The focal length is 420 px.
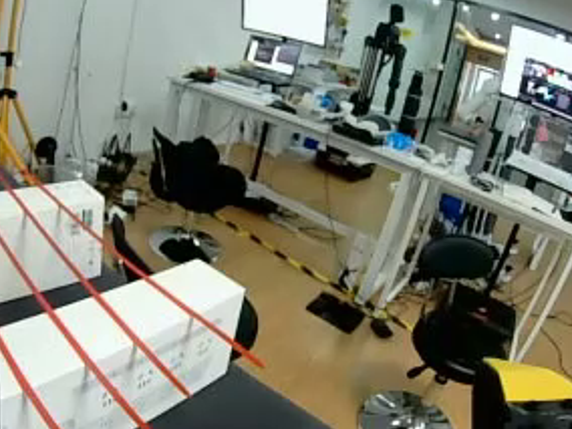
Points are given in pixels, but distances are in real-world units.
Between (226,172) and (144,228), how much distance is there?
62.7cm

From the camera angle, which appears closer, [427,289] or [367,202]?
[427,289]

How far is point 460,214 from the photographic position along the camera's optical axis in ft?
10.19

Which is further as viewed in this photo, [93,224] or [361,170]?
[361,170]

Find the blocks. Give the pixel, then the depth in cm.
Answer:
(127,365), 27.3 cm

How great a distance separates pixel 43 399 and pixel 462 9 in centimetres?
593.9

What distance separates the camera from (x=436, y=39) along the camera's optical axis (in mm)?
5122

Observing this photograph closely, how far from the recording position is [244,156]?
3.82 m

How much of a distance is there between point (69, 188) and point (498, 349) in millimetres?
1254

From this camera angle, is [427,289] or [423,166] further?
[427,289]

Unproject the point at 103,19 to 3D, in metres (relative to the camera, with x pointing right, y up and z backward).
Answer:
(-1.191, 1.295, -2.420)

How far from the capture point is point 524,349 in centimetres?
155.6

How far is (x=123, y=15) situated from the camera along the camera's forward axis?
253.7cm

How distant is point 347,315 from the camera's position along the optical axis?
1918 millimetres

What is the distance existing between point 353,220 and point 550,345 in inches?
65.84

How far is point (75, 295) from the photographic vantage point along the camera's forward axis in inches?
17.60

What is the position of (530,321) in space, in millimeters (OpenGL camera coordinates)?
(1522, -674, -2259)

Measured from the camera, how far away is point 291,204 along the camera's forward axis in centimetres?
261.7
